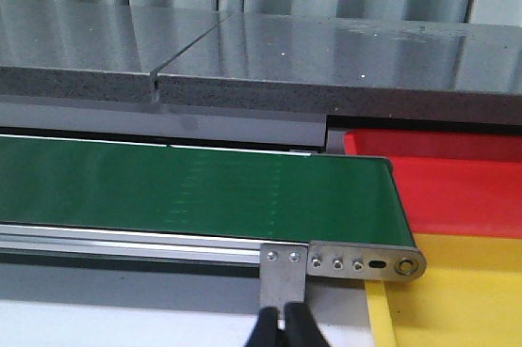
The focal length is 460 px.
Measured against the yellow tray near (481, 339), the green conveyor belt near (47, 182) falls to the left in the image.
Toward the green conveyor belt near (47, 182), the yellow tray near (481, 339) must move in the image in this vertical direction: up.
